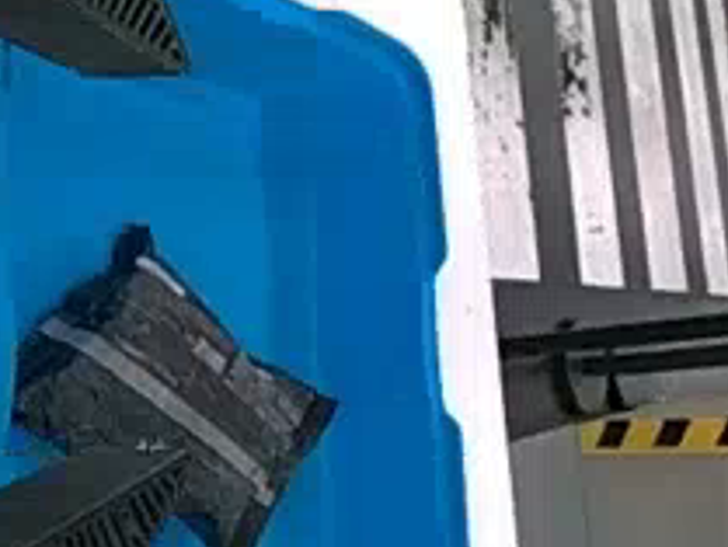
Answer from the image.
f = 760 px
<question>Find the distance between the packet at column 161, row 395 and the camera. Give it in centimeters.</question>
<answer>~30.8 cm</answer>
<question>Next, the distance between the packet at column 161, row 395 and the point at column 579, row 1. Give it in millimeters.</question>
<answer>~2988 mm</answer>
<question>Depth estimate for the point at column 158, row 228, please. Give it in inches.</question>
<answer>~14.5 in</answer>
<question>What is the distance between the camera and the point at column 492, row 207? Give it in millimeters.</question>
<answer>~2164 mm</answer>
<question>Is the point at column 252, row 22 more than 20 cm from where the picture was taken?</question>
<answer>yes</answer>
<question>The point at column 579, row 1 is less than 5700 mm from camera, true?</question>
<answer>yes</answer>
